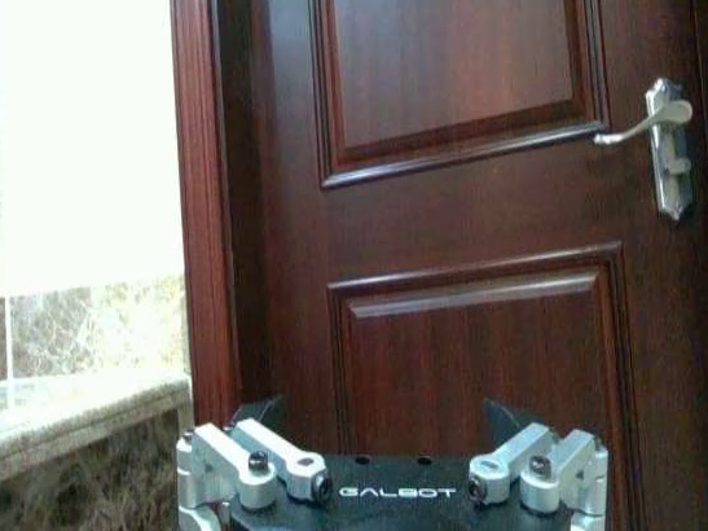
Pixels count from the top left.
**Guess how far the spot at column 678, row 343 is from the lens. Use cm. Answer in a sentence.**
The z-distance from the camera to the spot at column 678, row 343 is 55.5 centimeters.

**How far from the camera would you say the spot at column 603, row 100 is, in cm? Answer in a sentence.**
Looking through the camera, the spot at column 603, row 100 is about 59.0 centimeters away.

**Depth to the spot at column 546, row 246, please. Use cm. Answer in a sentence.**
The spot at column 546, row 246 appears at a camera distance of 60.6 centimeters.

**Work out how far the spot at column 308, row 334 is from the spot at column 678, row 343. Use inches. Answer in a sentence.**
The Euclidean distance from the spot at column 308, row 334 to the spot at column 678, row 343 measures 21.2 inches.

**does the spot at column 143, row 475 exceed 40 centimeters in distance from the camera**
Yes

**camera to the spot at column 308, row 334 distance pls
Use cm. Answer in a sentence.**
The range from the camera to the spot at column 308, row 334 is 70.7 centimeters.

